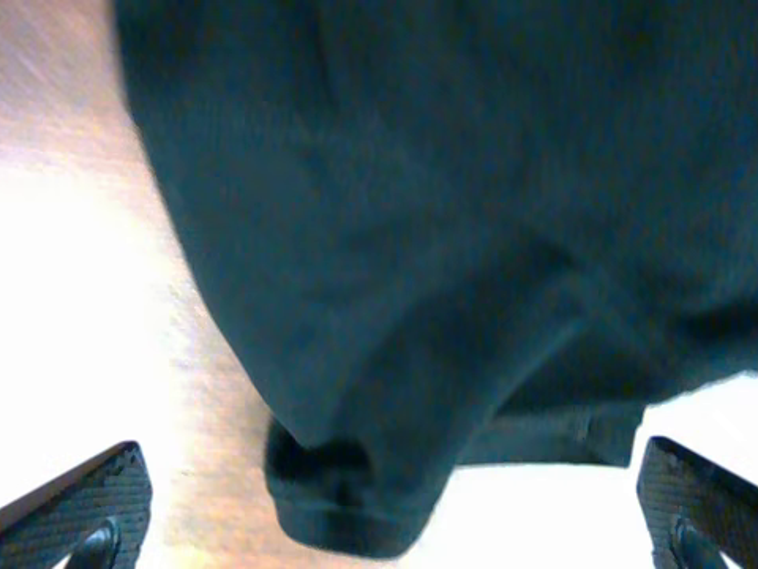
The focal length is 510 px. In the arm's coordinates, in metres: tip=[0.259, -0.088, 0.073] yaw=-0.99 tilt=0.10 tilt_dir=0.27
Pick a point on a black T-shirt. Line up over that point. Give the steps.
Black T-shirt: pixel (534, 206)
Where the gripper would land: (388, 297)
Offset right in the picture ≈ 0.046 m
Offset up in the picture ≈ 0.032 m
Picture right, in the arm's axes = (cos(yaw), sin(yaw)) = (cos(-0.99), sin(-0.99)) = (0.549, -0.836)
Picture up, in the arm's axes = (-sin(yaw), cos(yaw)) = (0.836, 0.549)
Move = offset right * picture right + offset up * picture up = 0.046 * (0.549, -0.836) + 0.032 * (0.836, 0.549) = (0.052, -0.021) m
New position = tip + move = (0.259, -0.088) + (0.052, -0.021) = (0.311, -0.109) m
Length of the move = sqrt(0.052^2 + (-0.021)^2) = 0.056 m
Lined up to begin with (within 0.02 m)? 0.056 >= 0.02, so no
